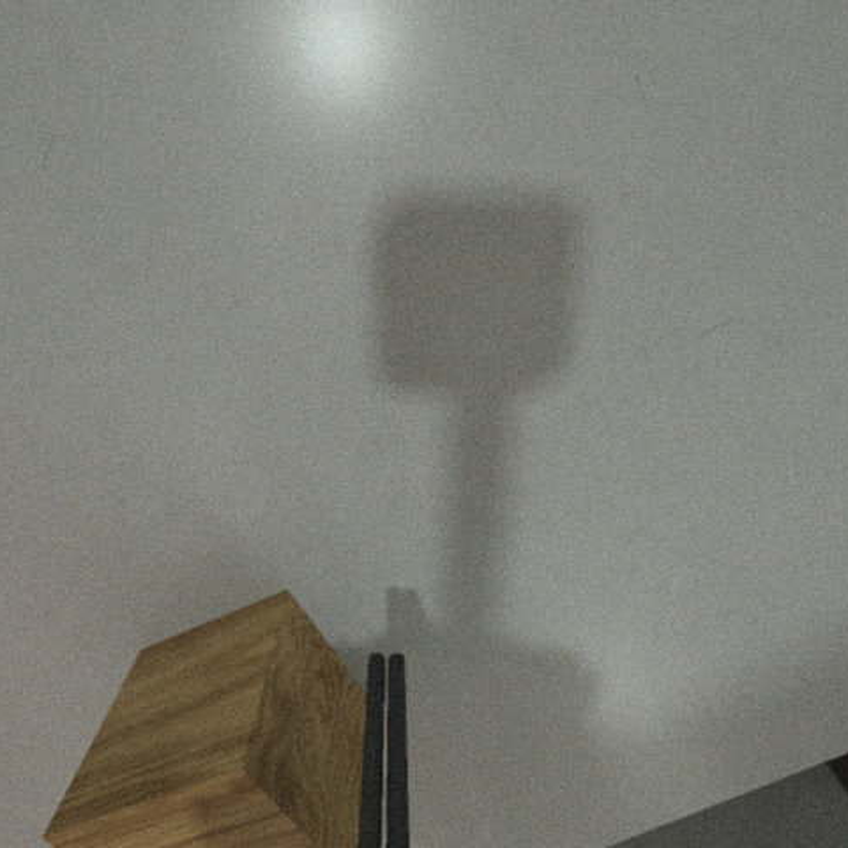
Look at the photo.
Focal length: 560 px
In which lateral direction, left or right, does the cube sit relative to the gripper? left
In which lateral direction, left or right, does the surface at 599,802 sit relative to the gripper? right
Which way should you move, and how far in each direction, so you point directly at the surface at 357,297? Measure in inches. No need to be exact. Say it as you would aloud. zero inches left, three inches up
